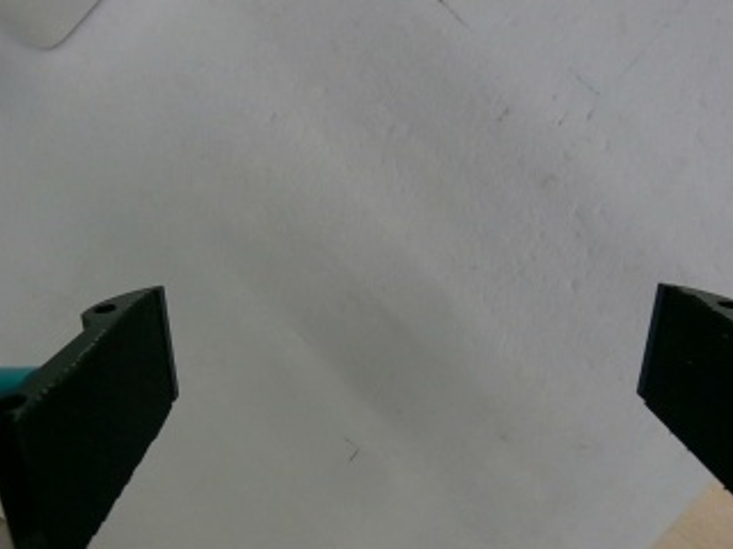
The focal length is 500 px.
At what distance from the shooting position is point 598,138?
17.4 centimetres

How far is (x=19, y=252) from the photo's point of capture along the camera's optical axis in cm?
16.7

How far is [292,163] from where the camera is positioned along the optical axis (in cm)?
17.0

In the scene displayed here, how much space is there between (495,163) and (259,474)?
0.135 m

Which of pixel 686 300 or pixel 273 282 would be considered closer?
pixel 686 300

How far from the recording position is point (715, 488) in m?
0.180

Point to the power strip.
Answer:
(40, 19)

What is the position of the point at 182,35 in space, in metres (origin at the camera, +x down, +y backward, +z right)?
(-0.082, -0.168, -0.063)

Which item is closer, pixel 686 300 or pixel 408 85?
pixel 686 300

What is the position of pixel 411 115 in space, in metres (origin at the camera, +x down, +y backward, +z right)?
(-0.055, -0.171, 0.015)

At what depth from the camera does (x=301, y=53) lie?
0.170 meters

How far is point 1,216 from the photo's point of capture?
0.167m

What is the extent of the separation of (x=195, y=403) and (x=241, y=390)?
17mm

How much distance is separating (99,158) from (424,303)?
122mm

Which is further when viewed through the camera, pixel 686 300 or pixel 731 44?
pixel 731 44

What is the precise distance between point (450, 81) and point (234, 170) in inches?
3.15

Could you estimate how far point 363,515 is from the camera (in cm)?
17.2

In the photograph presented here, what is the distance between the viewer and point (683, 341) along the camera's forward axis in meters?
0.089
